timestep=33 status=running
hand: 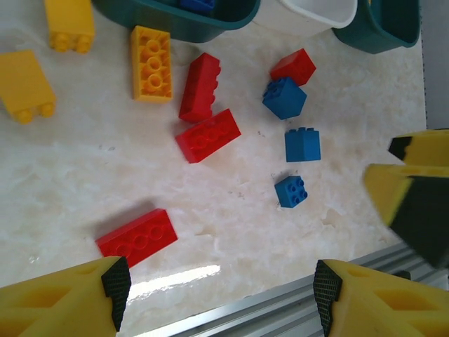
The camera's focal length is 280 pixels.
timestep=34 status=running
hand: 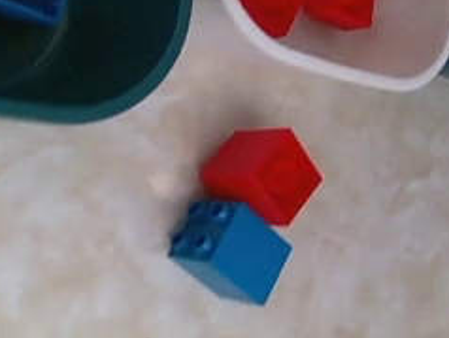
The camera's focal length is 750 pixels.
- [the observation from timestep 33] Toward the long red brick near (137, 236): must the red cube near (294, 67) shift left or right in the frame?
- Left.
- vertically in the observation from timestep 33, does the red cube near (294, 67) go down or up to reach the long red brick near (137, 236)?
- Down.
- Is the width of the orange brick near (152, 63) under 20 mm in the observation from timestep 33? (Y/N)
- N.
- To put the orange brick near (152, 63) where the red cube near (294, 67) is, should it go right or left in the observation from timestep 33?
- Right.
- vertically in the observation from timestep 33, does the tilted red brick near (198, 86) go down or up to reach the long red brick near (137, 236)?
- Down.
